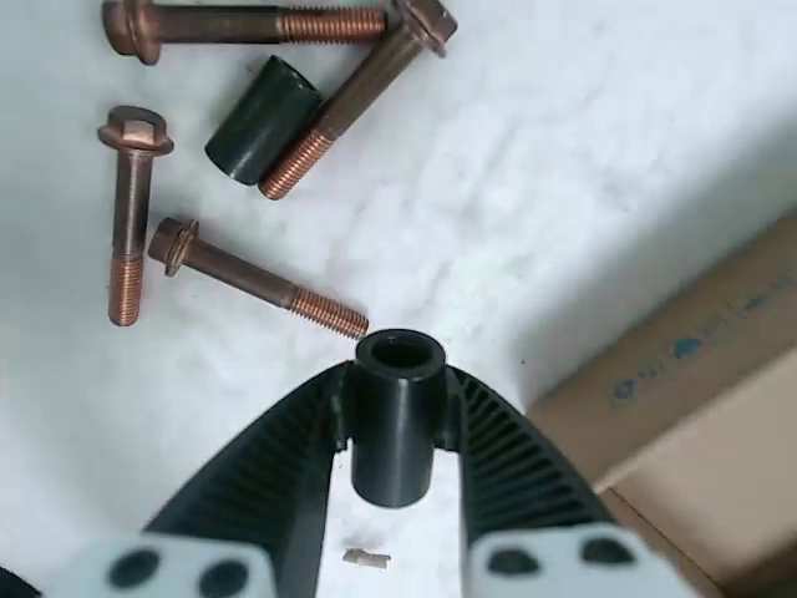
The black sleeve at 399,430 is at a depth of 12.2 cm.
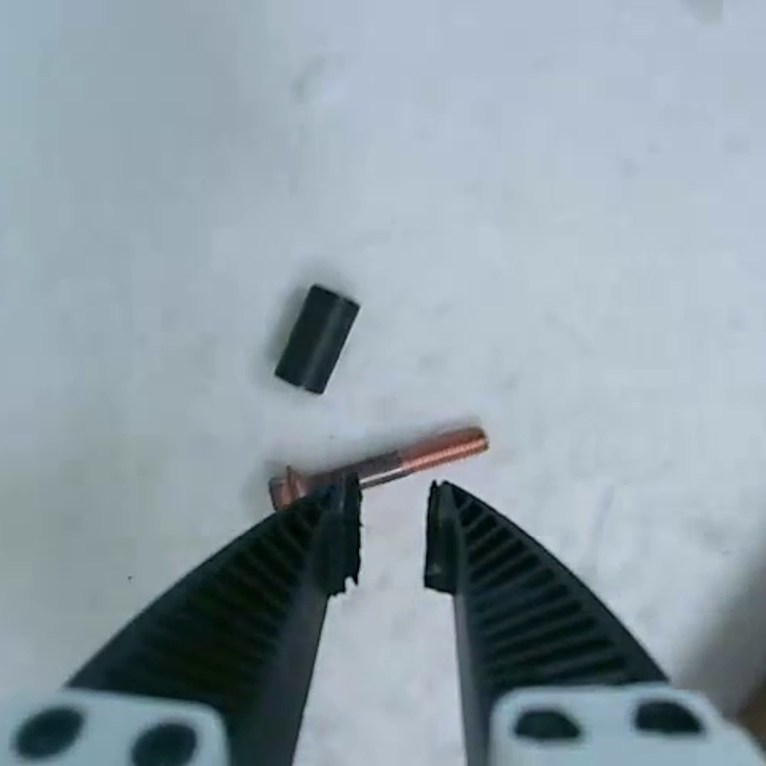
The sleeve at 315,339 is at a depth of 23.5 cm.
